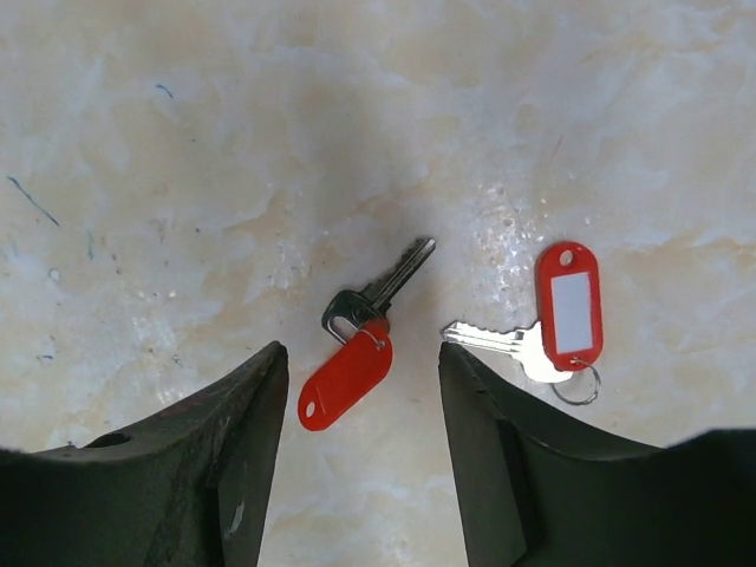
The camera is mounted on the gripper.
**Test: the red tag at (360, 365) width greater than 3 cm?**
no

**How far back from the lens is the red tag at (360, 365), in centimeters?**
17.1 cm

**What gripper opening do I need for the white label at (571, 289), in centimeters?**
1.3 cm

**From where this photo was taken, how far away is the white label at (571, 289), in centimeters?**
16.9 cm

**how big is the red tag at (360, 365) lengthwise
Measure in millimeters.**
47 mm

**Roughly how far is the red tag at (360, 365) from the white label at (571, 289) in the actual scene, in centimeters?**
8.2 cm

